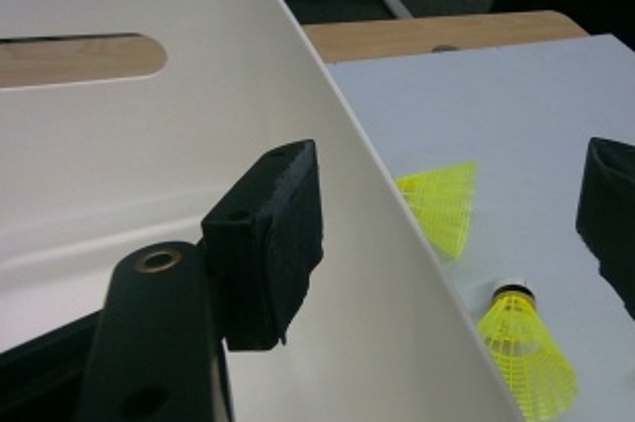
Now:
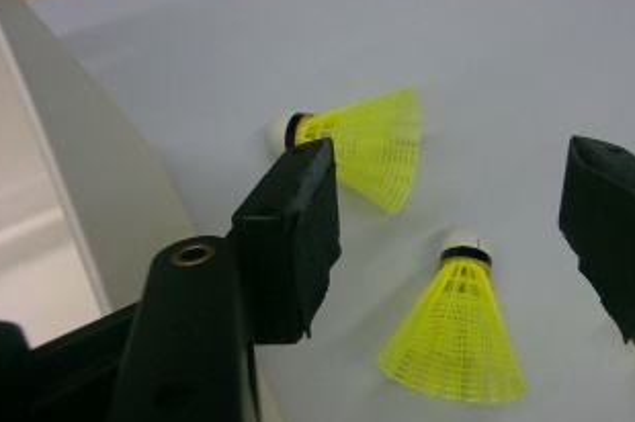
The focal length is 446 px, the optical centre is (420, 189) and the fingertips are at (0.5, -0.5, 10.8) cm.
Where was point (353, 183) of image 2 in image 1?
[424, 234]
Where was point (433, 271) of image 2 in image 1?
[487, 306]
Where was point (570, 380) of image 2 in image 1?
[606, 417]
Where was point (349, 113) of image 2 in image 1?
[424, 179]
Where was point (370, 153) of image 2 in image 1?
[439, 212]
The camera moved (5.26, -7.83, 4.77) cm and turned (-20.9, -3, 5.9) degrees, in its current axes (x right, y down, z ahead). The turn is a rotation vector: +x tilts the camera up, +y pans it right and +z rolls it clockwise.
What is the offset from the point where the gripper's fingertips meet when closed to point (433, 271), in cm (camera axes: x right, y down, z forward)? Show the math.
In image 1: (487, 306)
Lens distortion: small
With the camera's turn undone = (487, 306) rotated by (20.9, 3, -5.9) degrees = (513, 133)
Disparity in y = 133 - 271 = -138 px
Pixels from centre = 133 - 189 = -56 px
Depth = (focal length · move down - pixels from centre · move ahead) / disparity = (446 · (-7.83) - (-56) · 4.77) / (-138) = (-3492.18 - (-267.12)) / (-138) = -3225.06 / (-138) = 23.4 cm
Right of the camera = (x - centre x) · depth / focal length = (433 - 420) · 23.4 / 446 = 0.7 cm
Down from the camera = (y - centre y) · depth / focal length = (271 - 189) · 23.4 / 446 = 4.3 cm
Offset = (right, down, depth) - fingertips = (0.7, 4.3, 23.4) - (0.5, -0.5, 10.8) = (0.2, 4.8, 12.6) cm
Between the fingers? no
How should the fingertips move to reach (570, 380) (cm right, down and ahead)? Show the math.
In image 1: (606, 417)
Lens distortion: small
With the camera's turn undone = (606, 417) rotated by (20.9, 3, -5.9) degrees = (627, 221)
Disparity in y = 221 - 380 = -159 px
Pixels from centre = 221 - 189 = 32 px
Depth = (focal length · move down - pixels from centre · move ahead) / disparity = (446 · (-7.83) - 32 · 4.77) / (-159) = (-3492.18 - 152.64) / (-159) = -3644.82 / (-159) = 22.9 cm
Right of the camera = (x - centre x) · depth / focal length = (570 - 420) · 22.9 / 446 = 7.7 cm
Down from the camera = (y - centre y) · depth / focal length = (380 - 189) · 22.9 / 446 = 9.8 cm
Offset = (right, down, depth) - fingertips = (7.7, 9.8, 22.9) - (0.5, -0.5, 10.8) = (7.2, 10.3, 12.1) cm
Between the fingers? no
